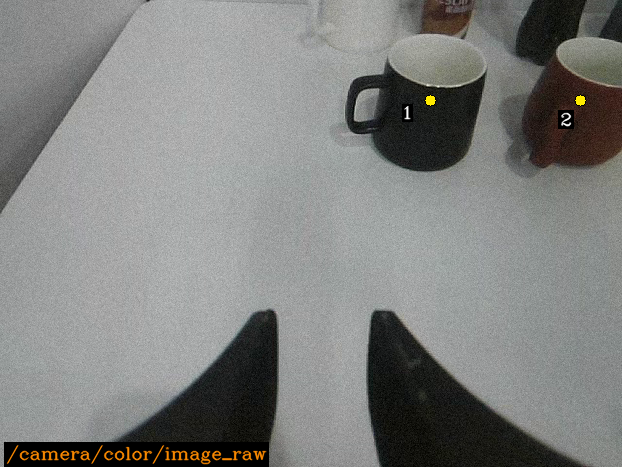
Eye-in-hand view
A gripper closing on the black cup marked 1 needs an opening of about 10.5 cm.
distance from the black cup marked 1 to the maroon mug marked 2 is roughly 11.9 cm
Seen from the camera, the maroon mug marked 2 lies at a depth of 37.9 cm.
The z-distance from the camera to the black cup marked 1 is 37.6 cm.
